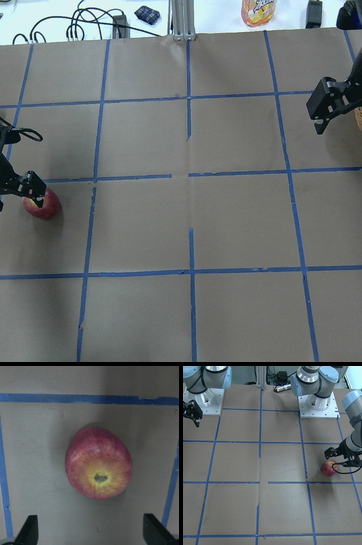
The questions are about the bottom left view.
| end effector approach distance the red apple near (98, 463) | 0.6 inches |
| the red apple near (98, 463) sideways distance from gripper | right by 0.4 inches |
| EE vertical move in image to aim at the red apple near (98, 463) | up |
